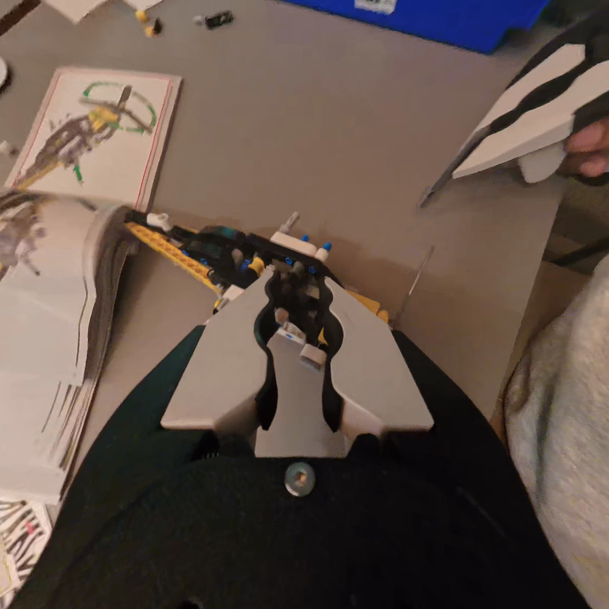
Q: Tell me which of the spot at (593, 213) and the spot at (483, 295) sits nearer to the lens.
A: spot at (483, 295)
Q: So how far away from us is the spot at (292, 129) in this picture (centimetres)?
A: 24.8
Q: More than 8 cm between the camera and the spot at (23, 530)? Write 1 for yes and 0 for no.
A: 1
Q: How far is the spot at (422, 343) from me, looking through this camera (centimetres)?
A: 19.9
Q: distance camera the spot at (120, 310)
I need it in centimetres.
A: 20.1
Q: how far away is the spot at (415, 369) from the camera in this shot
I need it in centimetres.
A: 7.9
